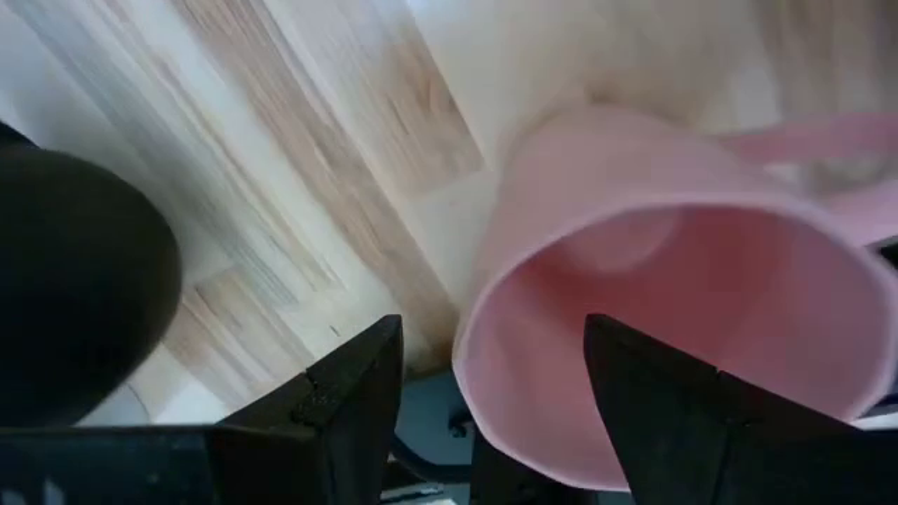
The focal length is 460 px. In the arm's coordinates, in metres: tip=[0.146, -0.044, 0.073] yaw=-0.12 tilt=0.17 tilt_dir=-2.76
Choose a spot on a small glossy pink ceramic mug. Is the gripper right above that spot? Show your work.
Small glossy pink ceramic mug: at (650, 233)
Spot straight below the gripper: (511, 201)
Error right in the picture ≈ 0.061 m
Error up in the picture ≈ -0.011 m
Picture right, in the arm's axes = (cos(yaw), sin(yaw)) = (cos(-0.12), sin(-0.12)) = (0.993, -0.120)
Picture up, in the arm's axes = (-sin(yaw), cos(yaw)) = (0.120, 0.993)
Move = error right × picture right + error up × picture up = 0.061 × (0.993, -0.120) + (-0.011) × (0.120, 0.993) = (0.059, -0.018) m
New position = tip + move = (0.146, -0.044) + (0.059, -0.018) = (0.205, -0.062) m
Distance to move = √(0.059² + (-0.018)²) = 0.062 m
Lined up (within 0.02 m)? 0.062 ≥ 0.02, so no
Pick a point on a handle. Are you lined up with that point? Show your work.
Handle: at (856, 133)
Spot straight below the gripper: (511, 201)
Error right in the picture ≈ 0.130 m
Error up in the picture ≈ 0.033 m
Picture right, in the arm's axes = (cos(yaw), sin(yaw)) = (cos(-0.12), sin(-0.12)) = (0.993, -0.120)
Picture up, in the arm's axes = (-sin(yaw), cos(yaw)) = (0.120, 0.993)
Move = error right × picture right + error up × picture up = 0.130 × (0.993, -0.120) + 0.033 × (0.120, 0.993) = (0.133, 0.017) m
New position = tip + move = (0.146, -0.044) + (0.133, 0.017) = (0.279, -0.027) m
Distance to move = √(0.133² + 0.017²) = 0.134 m
Lined up (within 0.02 m)? 0.134 ≥ 0.02, so no
